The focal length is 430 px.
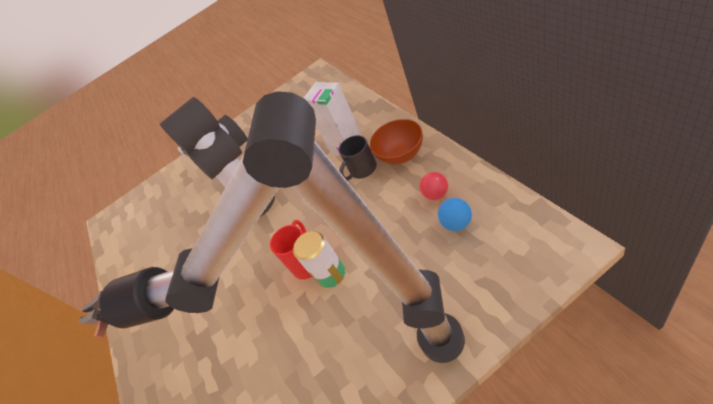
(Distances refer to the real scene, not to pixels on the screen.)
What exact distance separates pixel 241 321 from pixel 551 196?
105.2 centimetres

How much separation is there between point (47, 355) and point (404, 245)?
3.938 feet

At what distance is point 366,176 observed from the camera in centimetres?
104.9

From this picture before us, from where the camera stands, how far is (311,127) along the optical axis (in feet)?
1.252

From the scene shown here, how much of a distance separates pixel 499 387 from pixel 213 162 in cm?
117.4

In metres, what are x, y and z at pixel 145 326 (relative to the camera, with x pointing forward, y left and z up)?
(0.992, 0.490, -0.289)

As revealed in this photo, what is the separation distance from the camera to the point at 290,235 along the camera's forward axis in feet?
3.004

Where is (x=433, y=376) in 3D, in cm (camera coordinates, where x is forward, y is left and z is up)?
(71.1, -12.8, -29.0)

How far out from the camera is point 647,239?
45.29 inches

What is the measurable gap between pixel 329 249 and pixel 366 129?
0.451 meters

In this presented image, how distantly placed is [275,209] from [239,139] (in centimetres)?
19.6

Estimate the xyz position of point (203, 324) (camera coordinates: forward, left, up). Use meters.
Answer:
(0.939, 0.335, -0.268)

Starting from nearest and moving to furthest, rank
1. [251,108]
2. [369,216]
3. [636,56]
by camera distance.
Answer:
[369,216], [636,56], [251,108]

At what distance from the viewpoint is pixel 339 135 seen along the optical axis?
1.057m

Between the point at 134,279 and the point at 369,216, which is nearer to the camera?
the point at 369,216

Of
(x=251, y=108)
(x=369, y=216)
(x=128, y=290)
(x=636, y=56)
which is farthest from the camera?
(x=251, y=108)

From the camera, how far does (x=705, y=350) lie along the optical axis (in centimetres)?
131.2

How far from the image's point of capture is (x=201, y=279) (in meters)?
0.521

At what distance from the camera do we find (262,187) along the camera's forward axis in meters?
0.400

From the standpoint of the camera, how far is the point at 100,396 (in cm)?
152.4

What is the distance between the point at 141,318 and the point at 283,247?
14.84 inches

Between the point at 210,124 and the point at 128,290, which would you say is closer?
the point at 128,290

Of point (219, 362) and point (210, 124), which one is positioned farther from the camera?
point (210, 124)
